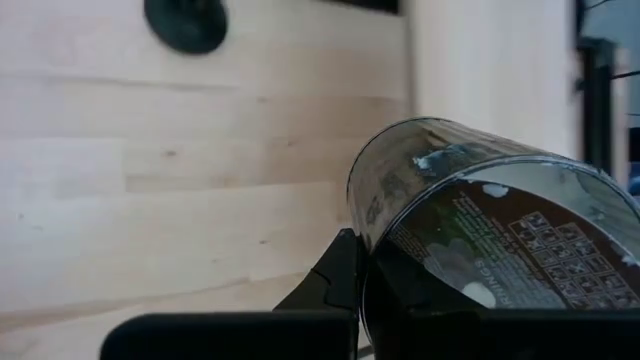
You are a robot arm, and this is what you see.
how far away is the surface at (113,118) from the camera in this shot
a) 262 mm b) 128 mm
a
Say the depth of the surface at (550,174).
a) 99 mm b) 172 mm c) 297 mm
a
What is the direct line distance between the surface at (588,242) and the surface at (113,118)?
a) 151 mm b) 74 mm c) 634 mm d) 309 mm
d
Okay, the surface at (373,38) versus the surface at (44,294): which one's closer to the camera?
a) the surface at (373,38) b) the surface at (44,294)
b
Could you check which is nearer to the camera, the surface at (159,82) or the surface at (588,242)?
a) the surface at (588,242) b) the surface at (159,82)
a
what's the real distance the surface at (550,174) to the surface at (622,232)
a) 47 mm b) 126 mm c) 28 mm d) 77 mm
c
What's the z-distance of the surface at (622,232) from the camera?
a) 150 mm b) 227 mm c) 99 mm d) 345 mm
c
